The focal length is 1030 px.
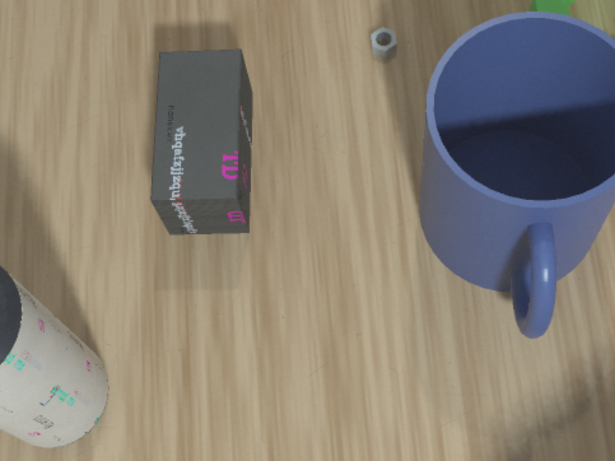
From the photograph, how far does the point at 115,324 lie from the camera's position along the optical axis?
19.94 inches

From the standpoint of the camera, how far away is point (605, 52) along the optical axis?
16.86 inches

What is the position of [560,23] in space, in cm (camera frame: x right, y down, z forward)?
(10.4, -8.5, 42.9)

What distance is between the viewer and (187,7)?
22.42 inches

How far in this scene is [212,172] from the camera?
0.480 m

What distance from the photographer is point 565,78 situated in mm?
464

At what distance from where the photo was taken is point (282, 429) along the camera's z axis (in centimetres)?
48.2

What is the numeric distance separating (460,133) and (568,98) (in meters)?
0.057

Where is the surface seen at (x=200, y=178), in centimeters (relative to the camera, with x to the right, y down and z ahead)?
(-5.0, -2.4, 47.9)

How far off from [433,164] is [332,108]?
0.124 m

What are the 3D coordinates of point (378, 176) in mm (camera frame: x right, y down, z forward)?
(36, -27, 524)

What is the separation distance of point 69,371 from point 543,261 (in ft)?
0.655

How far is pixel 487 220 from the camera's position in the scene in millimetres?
424

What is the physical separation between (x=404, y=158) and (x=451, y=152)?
2.4 cm

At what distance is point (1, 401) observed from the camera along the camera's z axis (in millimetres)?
394

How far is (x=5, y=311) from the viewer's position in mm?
370
